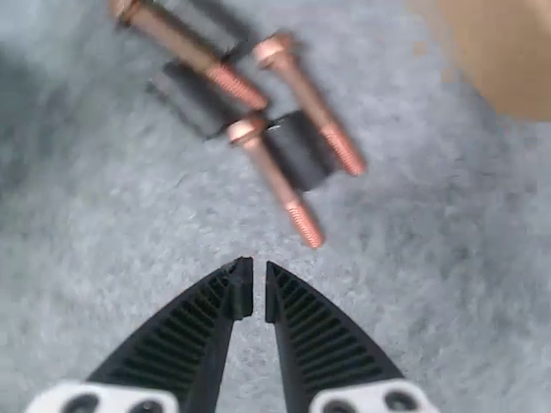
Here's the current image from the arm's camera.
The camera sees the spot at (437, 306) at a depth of 8.7 inches.
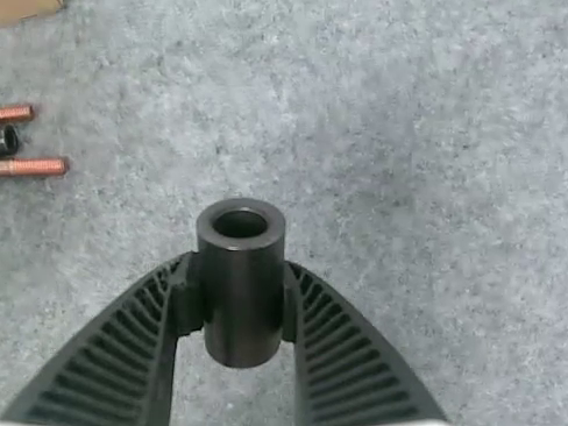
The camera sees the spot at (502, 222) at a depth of 11.7 inches.
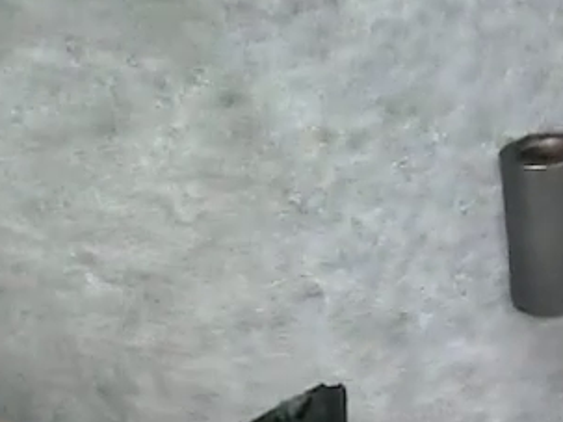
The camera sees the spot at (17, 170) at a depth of 7.6 inches.
